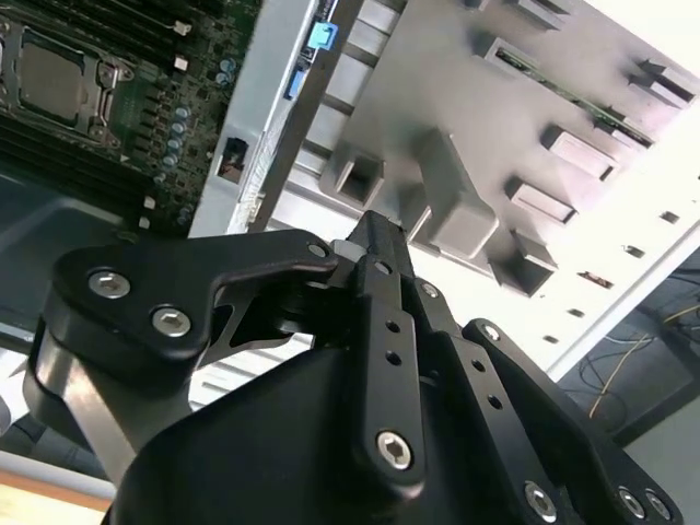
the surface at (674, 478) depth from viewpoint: 151 cm
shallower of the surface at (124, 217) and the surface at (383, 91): the surface at (383, 91)
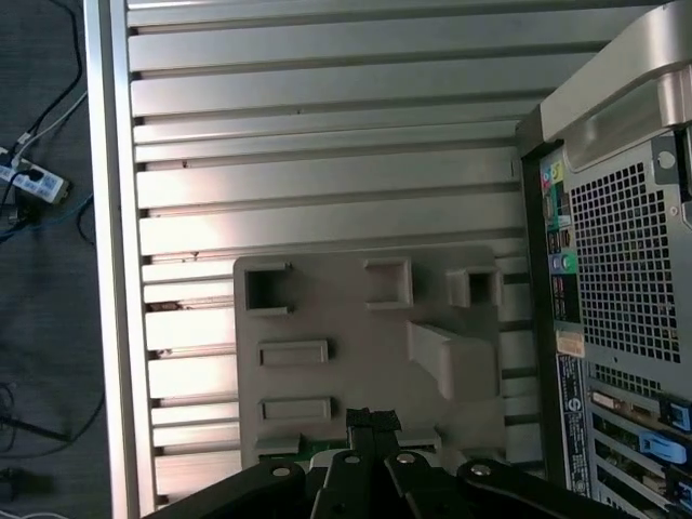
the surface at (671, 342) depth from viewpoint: 22 cm
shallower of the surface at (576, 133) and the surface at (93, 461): the surface at (576, 133)
